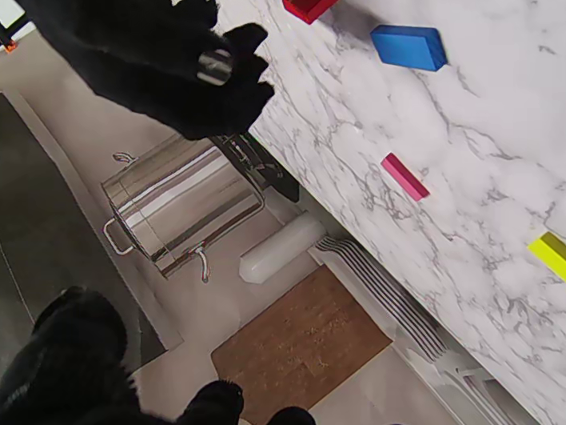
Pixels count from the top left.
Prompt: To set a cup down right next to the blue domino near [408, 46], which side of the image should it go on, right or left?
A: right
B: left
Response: A

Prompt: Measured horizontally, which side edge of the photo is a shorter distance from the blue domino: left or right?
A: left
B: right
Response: B

